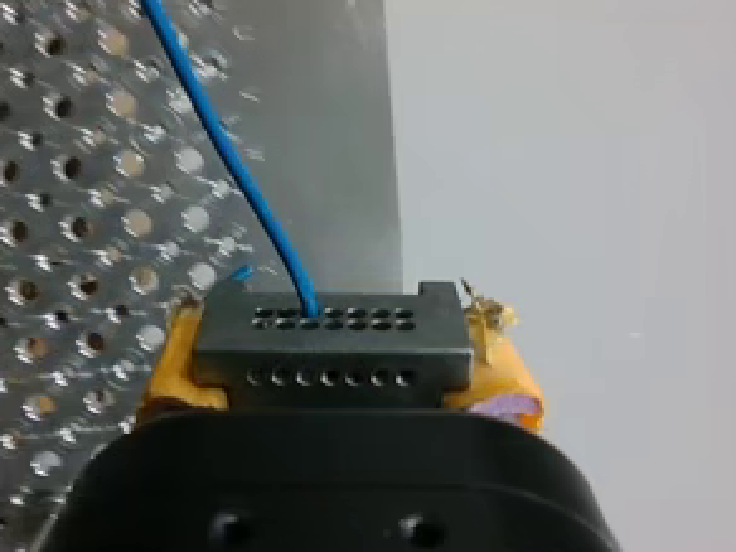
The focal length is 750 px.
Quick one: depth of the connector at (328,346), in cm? The camera is 11.5 cm from the connector at (328,346).
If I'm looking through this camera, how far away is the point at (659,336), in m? 0.302 m, roughly.
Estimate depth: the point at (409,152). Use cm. Close to 27.4 cm.
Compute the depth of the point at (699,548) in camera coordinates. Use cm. About 31.7 cm from the camera.
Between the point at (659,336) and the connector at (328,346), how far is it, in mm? About 222 mm apart.
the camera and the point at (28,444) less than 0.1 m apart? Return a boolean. False
